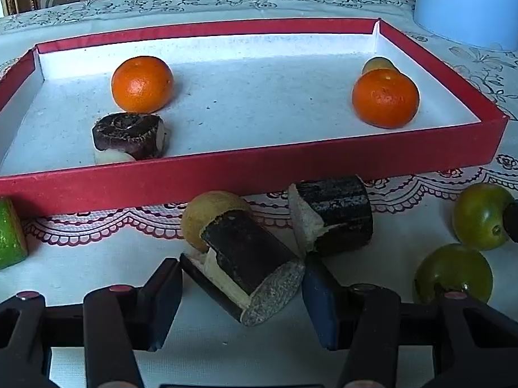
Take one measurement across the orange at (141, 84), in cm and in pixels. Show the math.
Real size ≈ 4.2 cm
Edge pixels: (111, 84), (173, 84)
Apparent size = 173 - 111 = 62 px
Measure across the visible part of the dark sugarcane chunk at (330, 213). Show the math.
Real size ≈ 3.1 cm
Edge pixels: (325, 179), (337, 252)
Apparent size = √((337 - 325)² + (252 - 179)²) = 74 px
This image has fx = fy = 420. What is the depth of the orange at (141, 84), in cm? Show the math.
Distance from the camera = focal length × real size / apparent size = 420 × 4.2 / 62 = 28.5 cm
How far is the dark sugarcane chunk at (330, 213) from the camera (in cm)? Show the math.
Distance from the camera = focal length × real size / apparent size = 420 × 3.1 / 74 = 17.6 cm
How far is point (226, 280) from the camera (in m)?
0.138
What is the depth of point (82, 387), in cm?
12.7
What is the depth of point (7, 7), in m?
0.751
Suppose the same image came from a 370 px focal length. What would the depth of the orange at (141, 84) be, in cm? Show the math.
Distance from the camera = focal length × real size / apparent size = 370 × 4.2 / 62 = 25.1 cm
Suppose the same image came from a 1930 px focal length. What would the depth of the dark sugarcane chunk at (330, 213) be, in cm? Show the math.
Distance from the camera = focal length × real size / apparent size = 1930 × 3.1 / 74 = 80.9 cm
